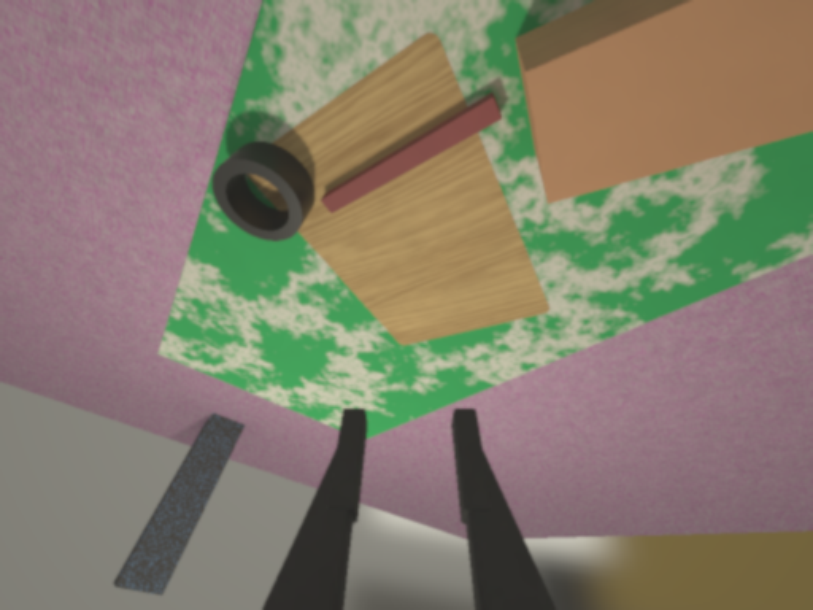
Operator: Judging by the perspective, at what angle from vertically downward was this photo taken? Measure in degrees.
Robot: 48
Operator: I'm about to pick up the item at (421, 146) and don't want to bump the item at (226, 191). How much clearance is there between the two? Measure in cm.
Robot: 1.2
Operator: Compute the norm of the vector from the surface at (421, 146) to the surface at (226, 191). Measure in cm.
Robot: 23.4
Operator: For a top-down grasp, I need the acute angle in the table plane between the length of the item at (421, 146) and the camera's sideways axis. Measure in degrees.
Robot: 33
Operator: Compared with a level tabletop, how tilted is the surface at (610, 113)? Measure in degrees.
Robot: 0
